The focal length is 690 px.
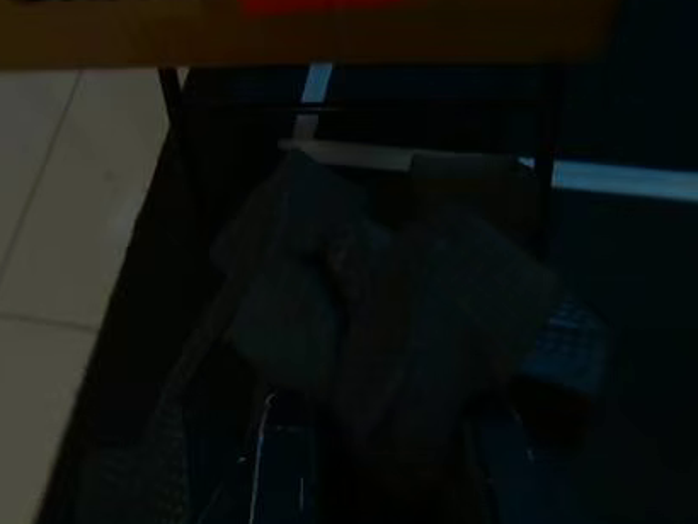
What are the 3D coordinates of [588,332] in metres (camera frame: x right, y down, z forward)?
(0.033, 0.010, 0.097)

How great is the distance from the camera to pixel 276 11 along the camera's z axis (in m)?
0.433

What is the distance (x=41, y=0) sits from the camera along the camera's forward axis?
0.443 meters

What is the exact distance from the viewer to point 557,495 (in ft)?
0.233

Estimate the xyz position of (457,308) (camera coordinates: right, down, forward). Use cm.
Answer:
(1.3, 0.6, 8.1)

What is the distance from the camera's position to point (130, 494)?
0.113 m

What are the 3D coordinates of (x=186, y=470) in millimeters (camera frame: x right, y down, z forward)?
(-25, 32, 102)

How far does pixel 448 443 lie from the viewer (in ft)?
0.258

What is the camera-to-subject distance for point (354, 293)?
91 millimetres

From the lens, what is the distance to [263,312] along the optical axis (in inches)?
3.76

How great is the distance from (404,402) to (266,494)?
19 millimetres

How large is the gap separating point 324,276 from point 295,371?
0.051 ft

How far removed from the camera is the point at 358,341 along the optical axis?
86 mm

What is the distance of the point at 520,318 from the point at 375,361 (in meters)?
0.018

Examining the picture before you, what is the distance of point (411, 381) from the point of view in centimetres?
7.7

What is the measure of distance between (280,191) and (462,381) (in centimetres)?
4.8
